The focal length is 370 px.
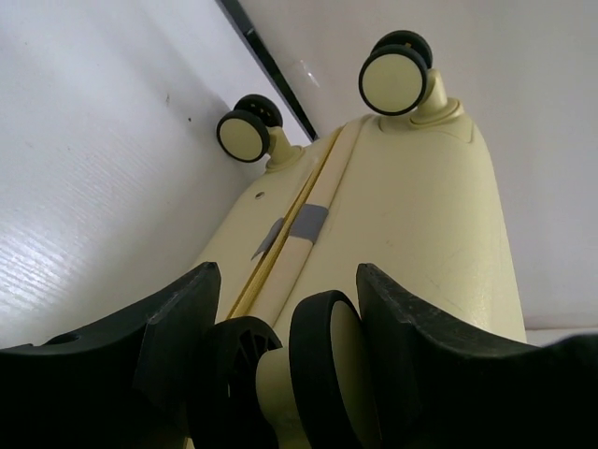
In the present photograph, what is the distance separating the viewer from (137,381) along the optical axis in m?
0.071

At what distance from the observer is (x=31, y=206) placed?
0.223 m

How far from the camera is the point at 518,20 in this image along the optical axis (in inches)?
15.76

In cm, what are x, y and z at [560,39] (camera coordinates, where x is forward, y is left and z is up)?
(40.7, -29.7, 21.7)

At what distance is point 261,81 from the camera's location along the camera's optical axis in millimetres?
490

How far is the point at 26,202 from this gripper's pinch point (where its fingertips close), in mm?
182

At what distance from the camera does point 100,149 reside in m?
0.270

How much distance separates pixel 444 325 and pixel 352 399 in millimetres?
32

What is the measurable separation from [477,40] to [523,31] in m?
0.047

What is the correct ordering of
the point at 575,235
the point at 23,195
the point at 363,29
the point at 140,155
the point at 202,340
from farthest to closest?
1. the point at 575,235
2. the point at 363,29
3. the point at 140,155
4. the point at 23,195
5. the point at 202,340

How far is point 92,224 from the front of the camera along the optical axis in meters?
0.255

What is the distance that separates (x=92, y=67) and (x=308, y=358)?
0.947 ft

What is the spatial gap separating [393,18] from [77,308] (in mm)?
443

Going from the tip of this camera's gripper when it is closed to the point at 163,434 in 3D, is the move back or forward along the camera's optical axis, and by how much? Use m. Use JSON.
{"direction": "back", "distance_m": 0.066}

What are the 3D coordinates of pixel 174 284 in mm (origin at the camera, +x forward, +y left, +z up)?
(116, 41, -18)

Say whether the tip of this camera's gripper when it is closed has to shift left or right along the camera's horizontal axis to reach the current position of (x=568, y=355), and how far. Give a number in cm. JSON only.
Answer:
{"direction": "right", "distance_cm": 3.1}

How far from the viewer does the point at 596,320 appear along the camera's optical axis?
837mm

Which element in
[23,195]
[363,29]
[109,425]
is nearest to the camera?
[109,425]

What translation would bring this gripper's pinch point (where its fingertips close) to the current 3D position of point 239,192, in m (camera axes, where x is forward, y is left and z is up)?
(0.264, 0.064, 0.059)

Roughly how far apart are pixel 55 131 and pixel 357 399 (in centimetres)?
26.0

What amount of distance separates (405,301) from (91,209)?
24.0 centimetres

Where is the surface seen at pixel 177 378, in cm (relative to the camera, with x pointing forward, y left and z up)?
(9.3, 3.2, -3.8)

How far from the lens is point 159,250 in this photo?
304 mm

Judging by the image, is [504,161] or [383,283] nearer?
[383,283]

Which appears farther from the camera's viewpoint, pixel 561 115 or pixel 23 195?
pixel 561 115

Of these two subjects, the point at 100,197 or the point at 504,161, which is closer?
the point at 100,197

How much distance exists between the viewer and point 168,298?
101 millimetres
